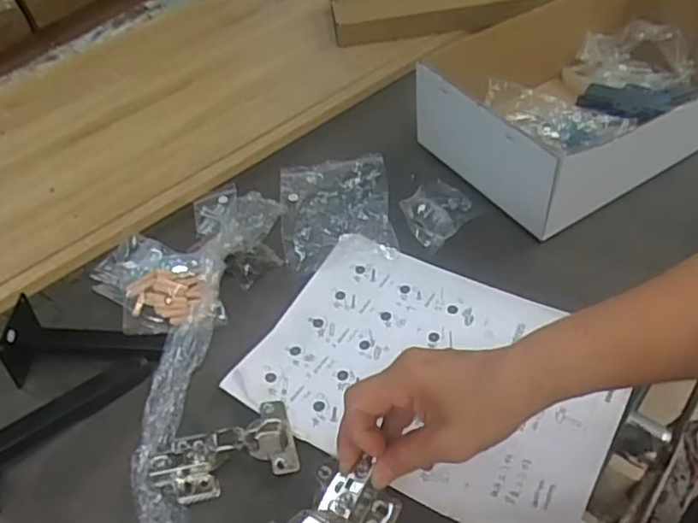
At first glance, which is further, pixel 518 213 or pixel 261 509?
pixel 518 213

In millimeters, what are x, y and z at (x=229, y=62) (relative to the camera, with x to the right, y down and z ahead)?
(-161, -269, 839)

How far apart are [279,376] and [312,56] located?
49.8 centimetres

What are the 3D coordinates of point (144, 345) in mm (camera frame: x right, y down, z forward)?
(-176, 73, 535)

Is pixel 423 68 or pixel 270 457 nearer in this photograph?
pixel 270 457

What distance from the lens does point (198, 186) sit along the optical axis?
0.701 metres

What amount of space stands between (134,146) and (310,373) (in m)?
0.397

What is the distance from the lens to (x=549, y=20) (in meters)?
0.726

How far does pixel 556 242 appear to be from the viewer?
1.981 ft

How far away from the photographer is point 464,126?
620mm

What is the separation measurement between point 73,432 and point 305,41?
23.48 inches

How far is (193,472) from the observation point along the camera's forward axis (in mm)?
470

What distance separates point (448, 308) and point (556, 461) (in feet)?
0.530

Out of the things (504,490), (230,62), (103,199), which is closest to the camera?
(504,490)

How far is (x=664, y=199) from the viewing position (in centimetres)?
64.7

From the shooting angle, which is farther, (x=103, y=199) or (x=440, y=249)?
(x=103, y=199)

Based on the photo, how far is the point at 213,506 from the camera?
0.458 meters

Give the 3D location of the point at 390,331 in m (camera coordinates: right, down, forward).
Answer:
(0.037, 0.062, 0.553)

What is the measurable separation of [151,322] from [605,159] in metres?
0.431

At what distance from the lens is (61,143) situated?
763 mm

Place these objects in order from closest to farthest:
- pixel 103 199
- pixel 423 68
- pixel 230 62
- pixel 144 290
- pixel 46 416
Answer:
pixel 46 416 < pixel 144 290 < pixel 423 68 < pixel 103 199 < pixel 230 62

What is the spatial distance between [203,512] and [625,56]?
2.388ft

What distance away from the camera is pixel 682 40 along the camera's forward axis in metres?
0.770
